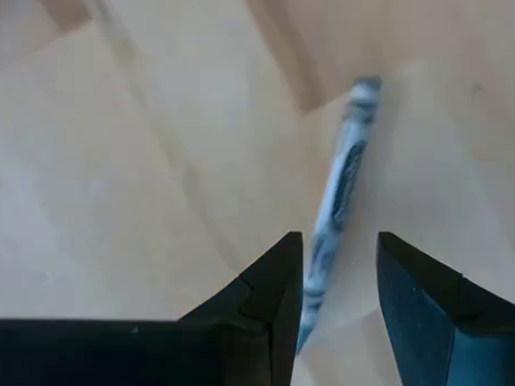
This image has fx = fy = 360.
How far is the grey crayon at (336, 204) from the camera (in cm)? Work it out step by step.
Actual size ≈ 9.6 cm
Endpoints: (297, 354), (369, 78)
Apparent size = √((369 - 297)² + (354 - 78)²) = 285 px
Depth = focal length × actual size / apparent size = 360 × 9.6 / 285 = 12.1 cm
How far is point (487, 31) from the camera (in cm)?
11.9
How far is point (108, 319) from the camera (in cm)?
12.1
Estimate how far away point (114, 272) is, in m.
0.119
